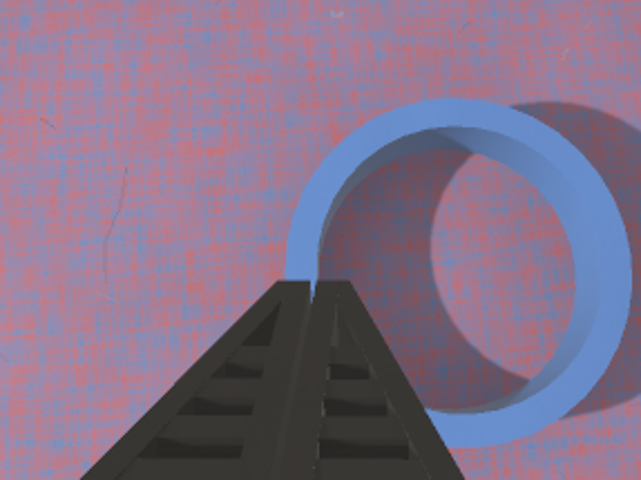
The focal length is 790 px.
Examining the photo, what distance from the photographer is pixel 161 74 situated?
0.241m

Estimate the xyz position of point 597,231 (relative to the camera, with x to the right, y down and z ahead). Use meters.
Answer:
(0.075, -0.002, 0.207)

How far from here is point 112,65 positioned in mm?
242

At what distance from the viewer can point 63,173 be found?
9.32 inches

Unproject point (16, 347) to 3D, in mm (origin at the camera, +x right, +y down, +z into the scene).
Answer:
(-82, 29, 229)

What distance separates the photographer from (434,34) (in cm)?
24.2

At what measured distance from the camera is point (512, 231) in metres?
0.232

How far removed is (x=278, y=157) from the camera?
0.775 feet

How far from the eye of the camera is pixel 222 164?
236mm

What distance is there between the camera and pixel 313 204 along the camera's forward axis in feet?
0.687

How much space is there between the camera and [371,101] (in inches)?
9.39
